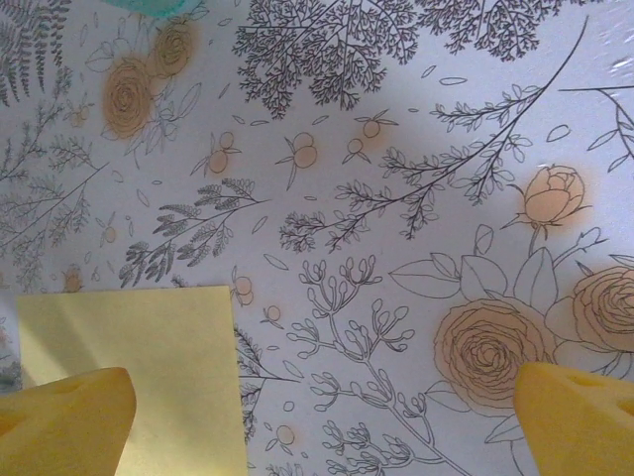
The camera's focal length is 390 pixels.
Input: Check whether the distance from the camera to pixel (338, 197) exceeds 40cm. Return a boolean.
Output: False
Input: distance from camera to pixel (509, 424)? Measure in cm. A rough figure will do.
Output: 13cm.
Input: Which is more close to camera, pixel (155, 425) or pixel (106, 461)?
Output: Pixel (106, 461).
Input: Would you say pixel (374, 217) lies more than 6cm from where the camera is? Return a boolean.
Output: True
Input: Is pixel (443, 78) less than 18cm from the camera? Return a boolean.
Output: True
